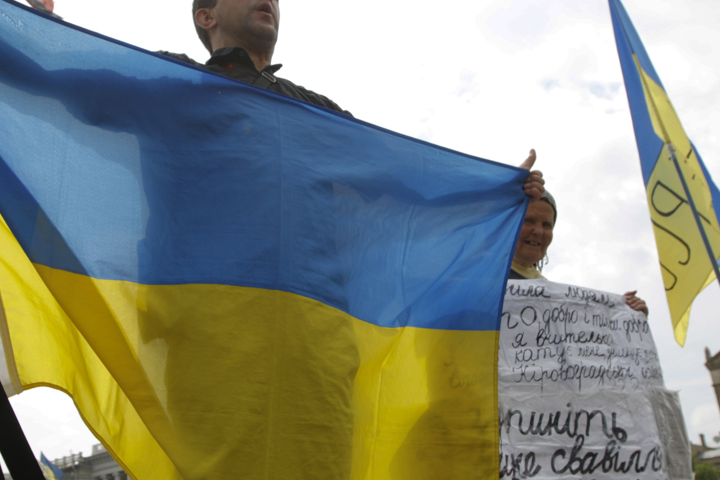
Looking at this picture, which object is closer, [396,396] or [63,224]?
[63,224]

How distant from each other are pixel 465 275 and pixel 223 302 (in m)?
1.16

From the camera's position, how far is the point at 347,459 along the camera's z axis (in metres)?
1.99

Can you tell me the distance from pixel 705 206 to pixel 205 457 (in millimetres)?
4458

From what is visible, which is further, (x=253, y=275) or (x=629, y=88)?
(x=629, y=88)

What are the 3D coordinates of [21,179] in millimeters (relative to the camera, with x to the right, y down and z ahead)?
(-980, -177, 1954)

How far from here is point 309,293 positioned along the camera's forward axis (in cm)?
208

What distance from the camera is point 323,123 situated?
8.14ft

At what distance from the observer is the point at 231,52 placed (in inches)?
100

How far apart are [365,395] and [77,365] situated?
0.91 m

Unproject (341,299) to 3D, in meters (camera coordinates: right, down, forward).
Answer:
(-0.06, 0.18, 2.22)

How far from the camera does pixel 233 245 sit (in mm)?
2037

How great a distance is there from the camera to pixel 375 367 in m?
2.38

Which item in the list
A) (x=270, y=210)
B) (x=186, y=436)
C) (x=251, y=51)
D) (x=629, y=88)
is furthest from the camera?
(x=629, y=88)

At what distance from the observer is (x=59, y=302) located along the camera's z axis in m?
1.87

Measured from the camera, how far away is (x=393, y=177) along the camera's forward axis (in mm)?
2678

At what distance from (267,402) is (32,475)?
61cm

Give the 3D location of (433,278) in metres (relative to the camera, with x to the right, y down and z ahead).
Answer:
(0.27, 0.15, 2.72)

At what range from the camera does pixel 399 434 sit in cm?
240

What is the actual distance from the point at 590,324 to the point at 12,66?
236 centimetres

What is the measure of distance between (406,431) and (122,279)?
1.09 meters

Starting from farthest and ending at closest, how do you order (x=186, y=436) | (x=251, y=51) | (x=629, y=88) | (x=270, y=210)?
(x=629, y=88) > (x=251, y=51) > (x=270, y=210) > (x=186, y=436)
